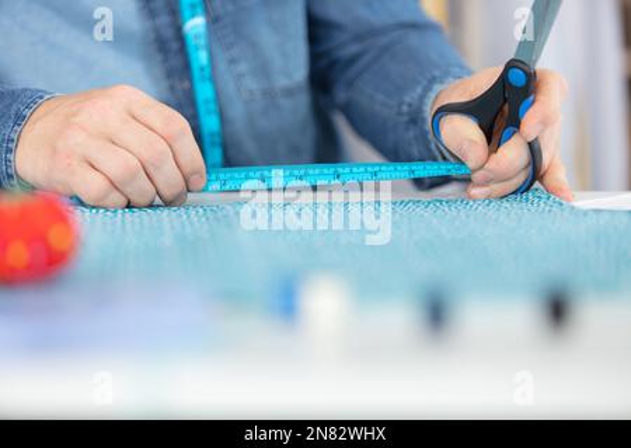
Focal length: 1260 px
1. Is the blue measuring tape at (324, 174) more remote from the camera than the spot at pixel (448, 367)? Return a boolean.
true
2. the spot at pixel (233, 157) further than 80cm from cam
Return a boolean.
true
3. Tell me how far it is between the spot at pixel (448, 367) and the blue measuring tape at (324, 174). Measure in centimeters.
about 33.5cm
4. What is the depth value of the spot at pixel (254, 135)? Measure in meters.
about 1.096m
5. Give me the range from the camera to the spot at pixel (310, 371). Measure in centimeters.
about 50.3cm
